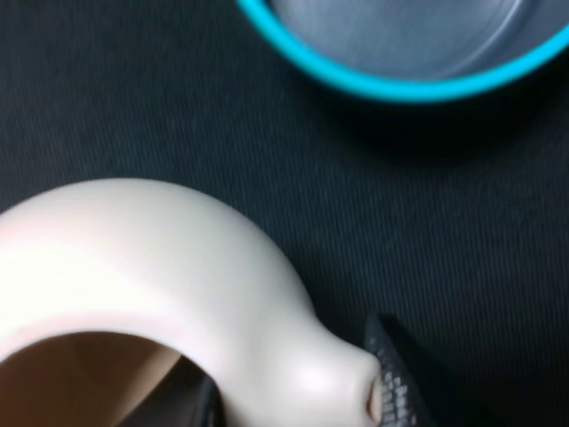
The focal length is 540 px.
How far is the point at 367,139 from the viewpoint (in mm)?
206

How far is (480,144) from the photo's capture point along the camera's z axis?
0.203m

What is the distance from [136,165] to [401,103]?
4.44 inches

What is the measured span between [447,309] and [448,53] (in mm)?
96

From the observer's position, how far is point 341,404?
0.287ft

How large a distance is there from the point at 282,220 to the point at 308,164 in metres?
0.024

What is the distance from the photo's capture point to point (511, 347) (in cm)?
21.2

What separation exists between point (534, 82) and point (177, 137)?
13.4 centimetres

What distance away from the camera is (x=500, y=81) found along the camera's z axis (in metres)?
0.139

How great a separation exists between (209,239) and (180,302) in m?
0.014

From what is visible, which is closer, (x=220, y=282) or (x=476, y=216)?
(x=220, y=282)

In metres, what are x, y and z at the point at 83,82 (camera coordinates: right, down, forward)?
(-0.079, -0.051, 0.212)

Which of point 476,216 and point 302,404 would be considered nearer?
point 302,404

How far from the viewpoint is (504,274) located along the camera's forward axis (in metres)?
0.209

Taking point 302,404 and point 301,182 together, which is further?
point 301,182

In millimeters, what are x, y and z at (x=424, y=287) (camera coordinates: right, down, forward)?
(54, 28, 211)

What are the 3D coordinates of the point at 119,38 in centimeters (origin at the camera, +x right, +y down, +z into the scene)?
(-6.4, -6.7, 20.9)

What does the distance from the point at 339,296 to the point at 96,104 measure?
0.121 meters

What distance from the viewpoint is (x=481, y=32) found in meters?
0.198

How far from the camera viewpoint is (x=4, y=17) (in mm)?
211

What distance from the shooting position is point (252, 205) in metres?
0.212
